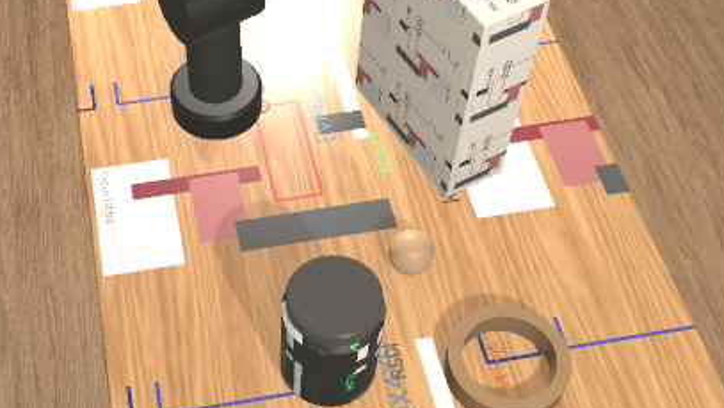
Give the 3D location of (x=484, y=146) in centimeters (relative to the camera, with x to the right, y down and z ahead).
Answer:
(10.8, -5.1, 95.9)

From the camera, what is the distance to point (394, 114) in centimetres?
101.6

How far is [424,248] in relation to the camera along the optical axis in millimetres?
912

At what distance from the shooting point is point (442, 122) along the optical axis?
3.076 feet

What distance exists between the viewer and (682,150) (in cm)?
201.2

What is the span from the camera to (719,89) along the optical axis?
210.9 cm

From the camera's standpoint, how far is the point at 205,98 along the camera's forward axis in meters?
0.991

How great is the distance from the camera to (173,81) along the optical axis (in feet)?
3.316

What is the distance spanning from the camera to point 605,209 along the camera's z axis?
3.270 ft

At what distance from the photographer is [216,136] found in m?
1.005
